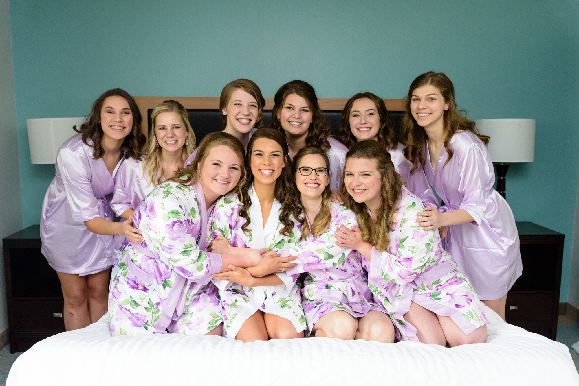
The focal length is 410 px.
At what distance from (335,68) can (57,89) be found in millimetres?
1863

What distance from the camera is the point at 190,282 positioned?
1.72 metres

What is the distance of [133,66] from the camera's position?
107 inches

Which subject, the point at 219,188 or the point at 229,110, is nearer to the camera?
the point at 219,188

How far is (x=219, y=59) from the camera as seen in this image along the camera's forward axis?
2750 mm

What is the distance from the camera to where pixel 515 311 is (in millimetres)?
2562

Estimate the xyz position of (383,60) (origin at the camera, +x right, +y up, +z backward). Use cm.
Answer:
(65, 92, -281)

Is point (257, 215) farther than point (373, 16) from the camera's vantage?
No

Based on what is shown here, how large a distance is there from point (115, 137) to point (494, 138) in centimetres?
226

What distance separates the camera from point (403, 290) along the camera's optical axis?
1708 millimetres

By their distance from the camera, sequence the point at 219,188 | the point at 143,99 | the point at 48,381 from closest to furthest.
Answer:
the point at 48,381 < the point at 219,188 < the point at 143,99

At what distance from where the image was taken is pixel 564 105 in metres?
2.86

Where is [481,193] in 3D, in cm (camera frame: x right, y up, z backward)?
(93, 0, -198)

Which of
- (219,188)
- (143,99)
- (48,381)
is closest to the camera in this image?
(48,381)

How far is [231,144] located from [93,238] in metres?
1.10

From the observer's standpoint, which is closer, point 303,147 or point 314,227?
point 314,227

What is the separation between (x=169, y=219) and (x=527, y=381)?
1.34m

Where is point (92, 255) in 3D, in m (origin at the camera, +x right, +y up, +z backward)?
(-1.11, -0.35, -2.29)

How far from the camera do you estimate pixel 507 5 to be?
279cm

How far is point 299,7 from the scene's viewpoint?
2.73 m

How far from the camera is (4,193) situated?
254 cm

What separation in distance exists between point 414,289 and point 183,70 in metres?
2.03

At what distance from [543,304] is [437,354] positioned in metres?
1.64
